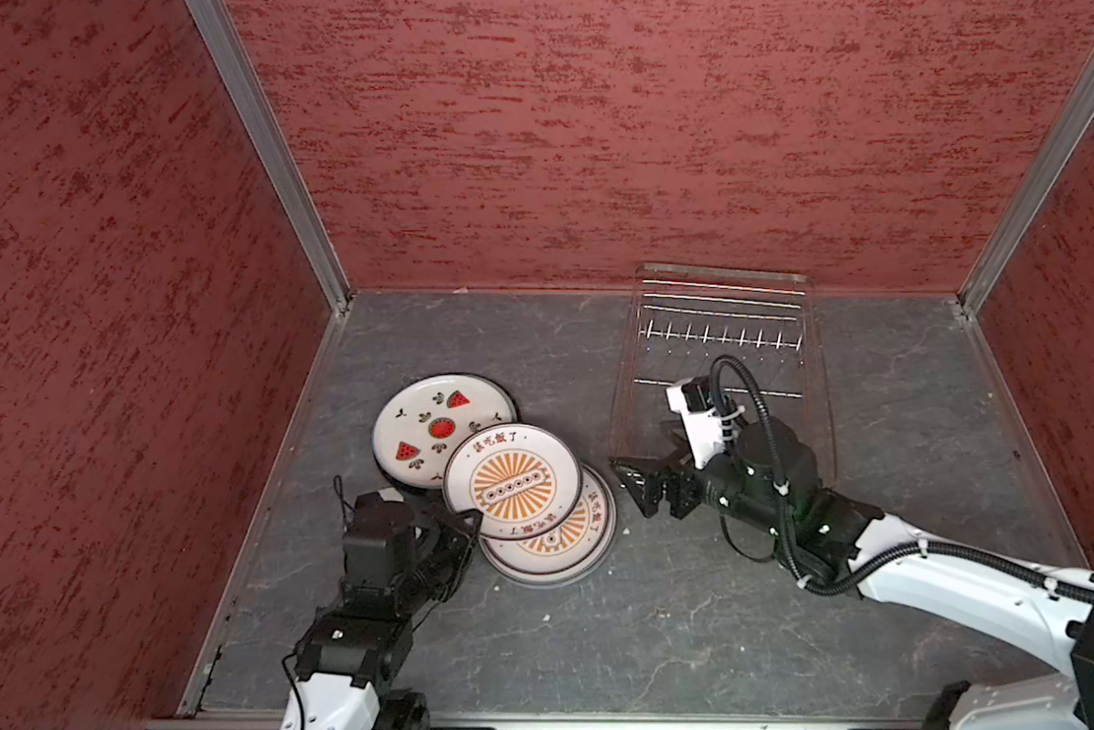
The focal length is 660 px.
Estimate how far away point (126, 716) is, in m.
0.745
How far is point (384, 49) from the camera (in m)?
0.924
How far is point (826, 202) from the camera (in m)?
1.124
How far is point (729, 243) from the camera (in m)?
1.187
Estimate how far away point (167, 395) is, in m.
0.809
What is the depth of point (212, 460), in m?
0.897
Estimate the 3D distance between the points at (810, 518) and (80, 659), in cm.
75.6
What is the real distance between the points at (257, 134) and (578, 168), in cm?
48.5
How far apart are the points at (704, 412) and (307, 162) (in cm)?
79.9
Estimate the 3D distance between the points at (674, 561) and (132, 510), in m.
0.659
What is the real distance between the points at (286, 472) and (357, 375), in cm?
18.9
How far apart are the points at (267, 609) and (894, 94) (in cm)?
113.0
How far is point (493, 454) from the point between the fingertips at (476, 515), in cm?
9.5
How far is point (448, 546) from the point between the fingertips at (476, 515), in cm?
10.3
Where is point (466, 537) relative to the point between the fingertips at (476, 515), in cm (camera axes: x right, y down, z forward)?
1.5, -0.3, -11.3
